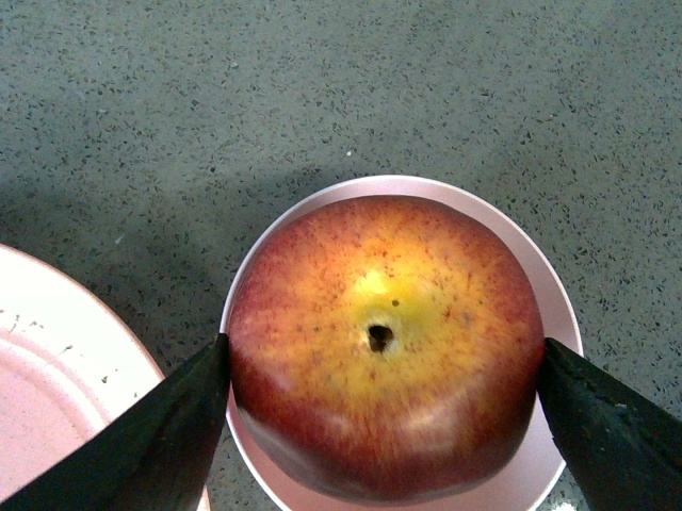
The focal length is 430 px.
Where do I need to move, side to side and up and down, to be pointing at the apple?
Right by 0.0 in; up by 0.6 in.
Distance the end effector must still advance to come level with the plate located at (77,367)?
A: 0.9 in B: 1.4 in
B
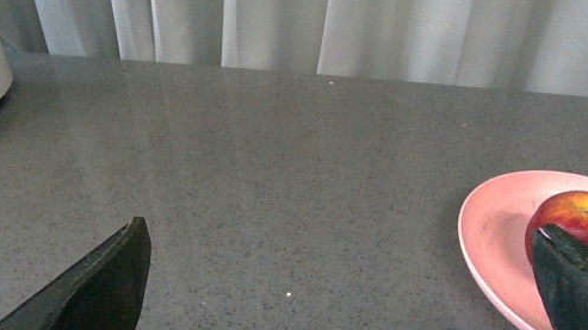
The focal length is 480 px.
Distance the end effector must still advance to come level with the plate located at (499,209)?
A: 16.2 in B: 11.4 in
B
